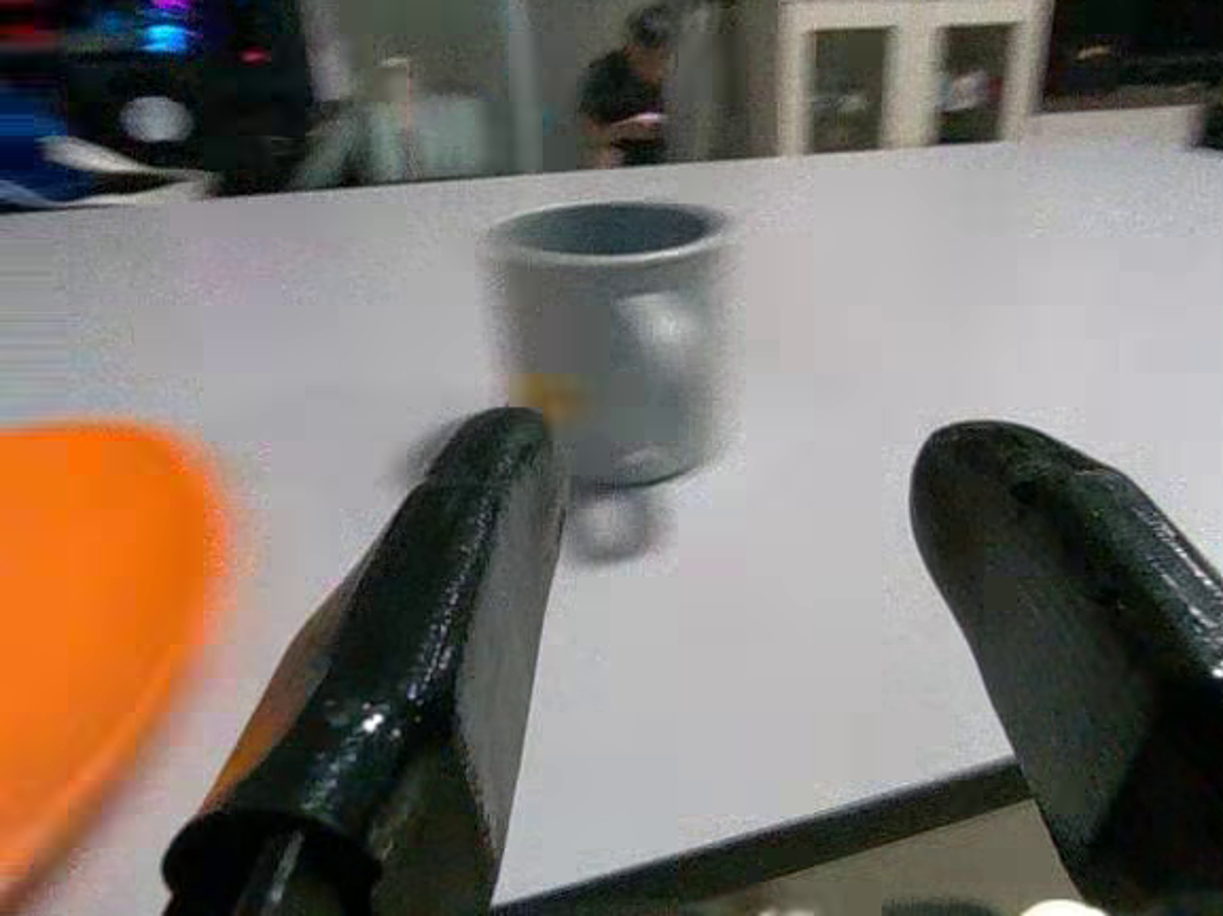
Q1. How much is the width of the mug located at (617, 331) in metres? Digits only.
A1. 0.074

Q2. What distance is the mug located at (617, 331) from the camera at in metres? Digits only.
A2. 0.267

